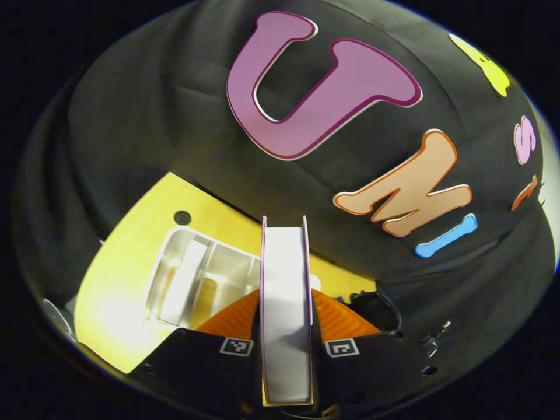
In terms of distance to the camera, which is greater: the point at 155,212 or the point at 424,172?
the point at 155,212
In terms of distance to the camera, which is greater: the point at 346,107 or the point at 203,122?
the point at 203,122
In terms of distance to the camera, which is greater: the point at 182,298 or the point at 160,180?
the point at 160,180
Work out how far the point at 213,237 is from the camera's viewpoint.
about 51.0 centimetres
Based on this photo, what's the distance between the point at 213,237 and the point at 424,172?
about 56.2 centimetres
how far away is the point at 346,107 from the point at 155,212
about 52.1 centimetres
Between the point at 203,122 and the point at 182,298, how far is it?
about 35.0 centimetres
